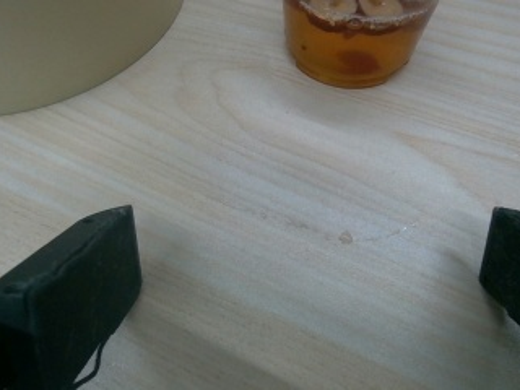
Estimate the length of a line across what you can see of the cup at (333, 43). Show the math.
True span ≈ 4.3 cm
Endpoints: (288, 43), (416, 43)
Span in pixels = 416 − 288 = 128 px
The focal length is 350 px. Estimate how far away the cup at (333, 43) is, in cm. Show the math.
Depth = focal length × true span / span in pixels = 350 × 4.3 / 128 = 11.8 cm
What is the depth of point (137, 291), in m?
0.09
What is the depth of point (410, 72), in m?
0.13
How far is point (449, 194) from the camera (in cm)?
10.7
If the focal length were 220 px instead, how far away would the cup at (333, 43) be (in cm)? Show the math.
Depth = focal length × true span / span in pixels = 220 × 4.3 / 128 = 7.4 cm
